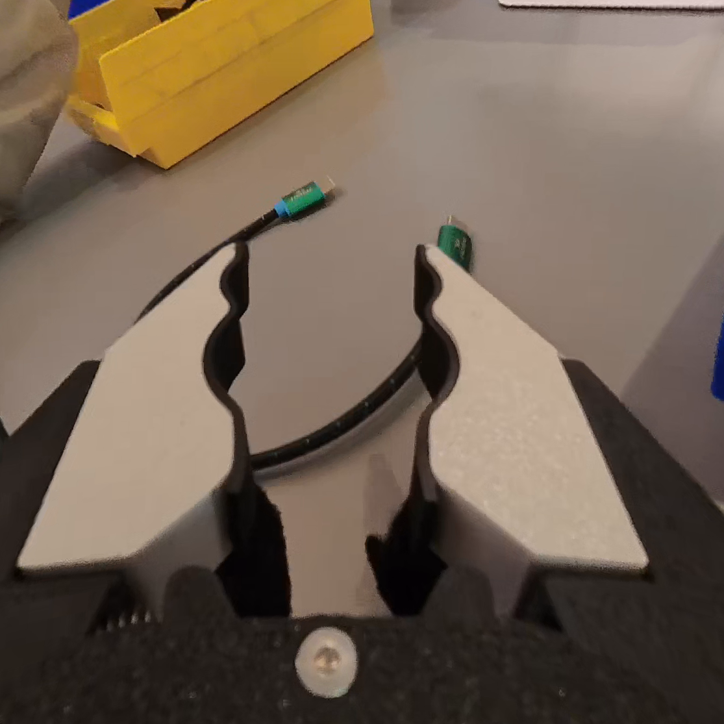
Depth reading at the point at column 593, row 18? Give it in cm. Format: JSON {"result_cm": 41}
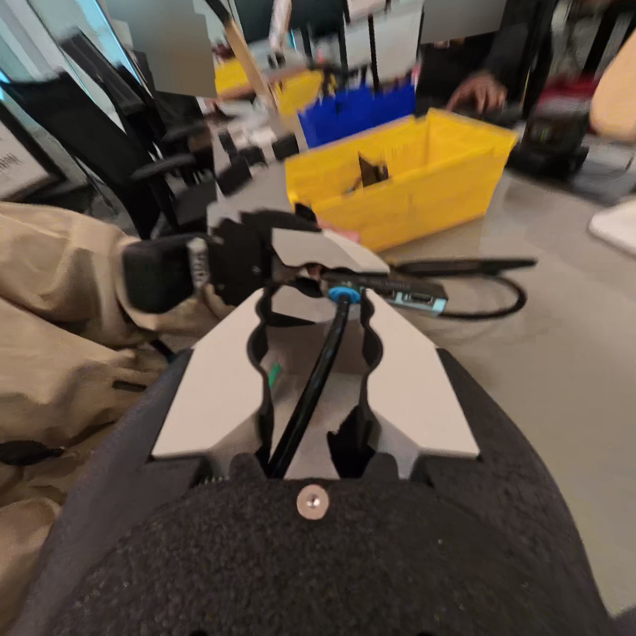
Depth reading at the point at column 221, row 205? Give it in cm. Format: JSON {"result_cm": 71}
